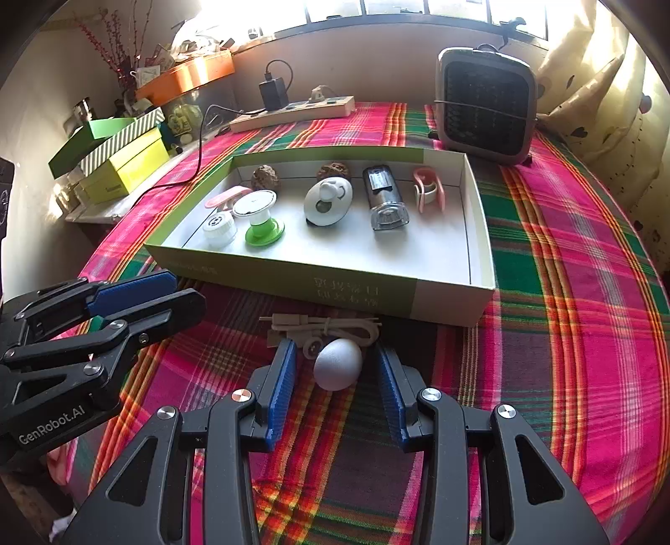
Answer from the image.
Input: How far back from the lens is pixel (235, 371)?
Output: 0.133 metres
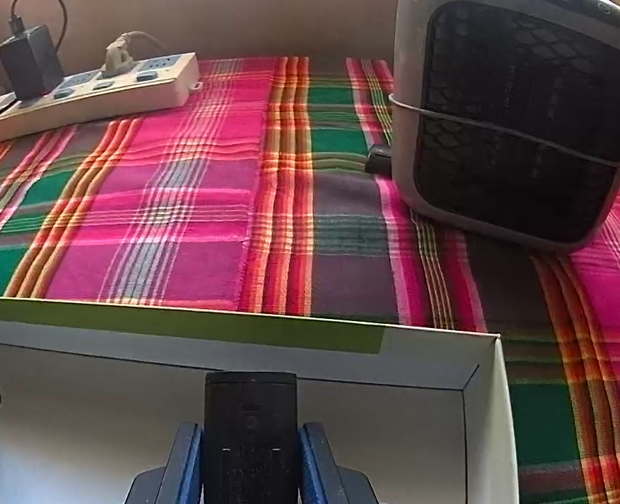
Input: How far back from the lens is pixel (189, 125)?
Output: 0.301 metres
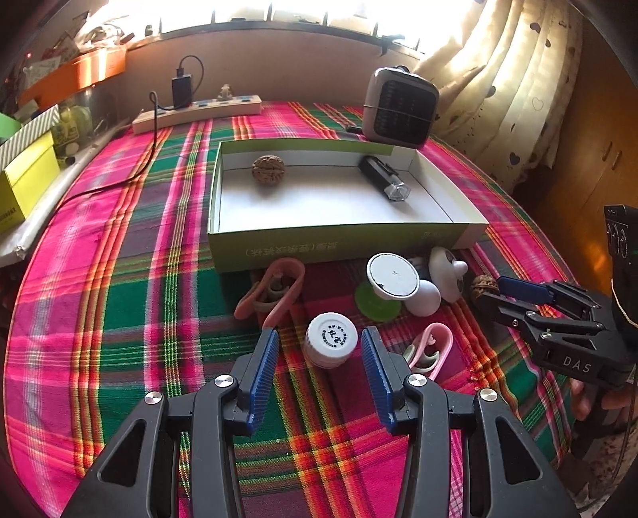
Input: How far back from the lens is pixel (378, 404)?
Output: 0.079 metres
